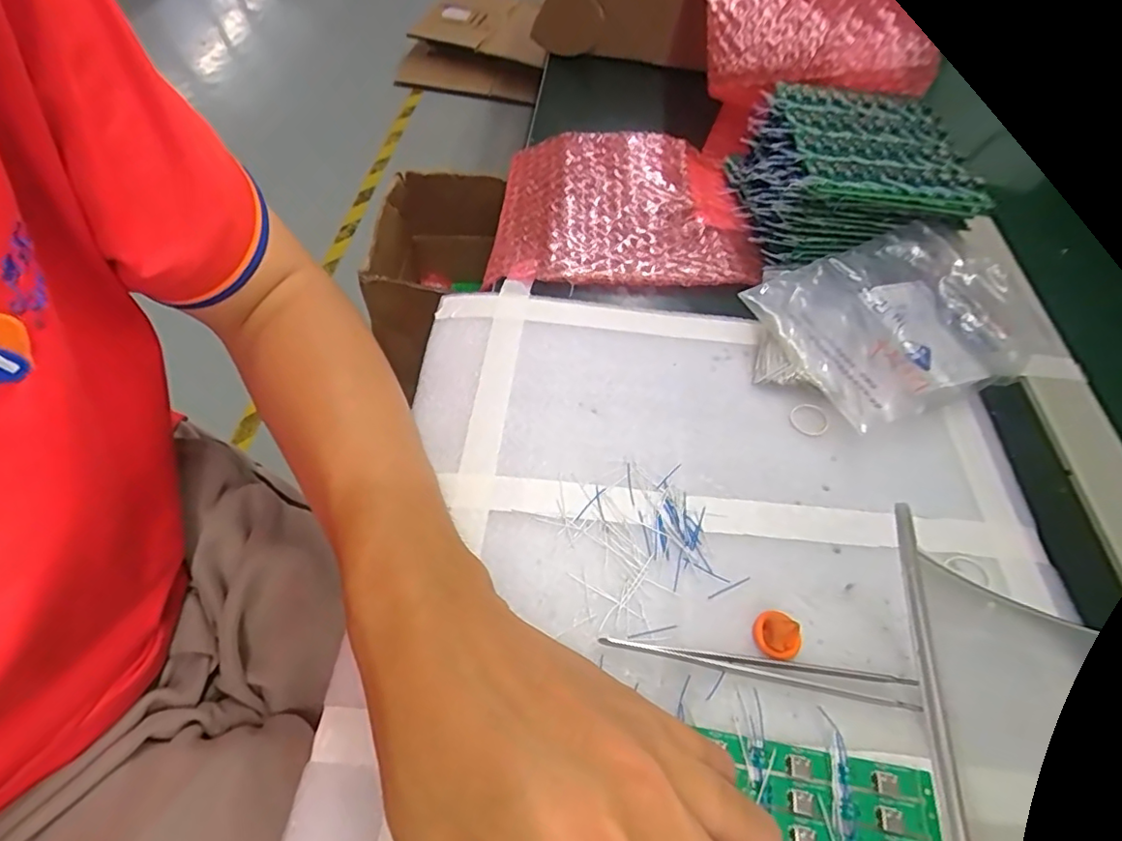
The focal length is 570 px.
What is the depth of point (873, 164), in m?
0.396
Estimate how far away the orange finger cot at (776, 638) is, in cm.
24.9
